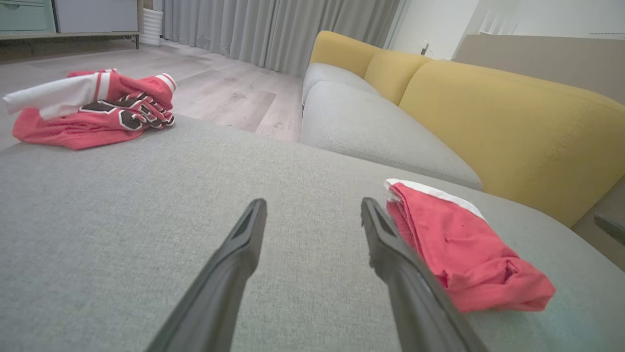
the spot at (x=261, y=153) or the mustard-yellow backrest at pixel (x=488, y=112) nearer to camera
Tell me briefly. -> The spot at (x=261, y=153) is closest.
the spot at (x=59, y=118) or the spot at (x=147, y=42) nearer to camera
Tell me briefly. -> The spot at (x=59, y=118) is closest.
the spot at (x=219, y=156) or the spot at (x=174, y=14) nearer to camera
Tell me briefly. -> The spot at (x=219, y=156) is closest.
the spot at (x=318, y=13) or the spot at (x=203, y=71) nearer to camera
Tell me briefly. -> The spot at (x=203, y=71) is closest.
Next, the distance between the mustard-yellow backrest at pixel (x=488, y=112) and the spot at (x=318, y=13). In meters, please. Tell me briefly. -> roughly 3.08 metres
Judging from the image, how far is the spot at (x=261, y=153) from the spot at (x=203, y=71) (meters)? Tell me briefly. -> I'd say 2.35 metres.
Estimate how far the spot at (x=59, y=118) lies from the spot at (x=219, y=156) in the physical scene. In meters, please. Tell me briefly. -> Around 0.20 metres, point to point.
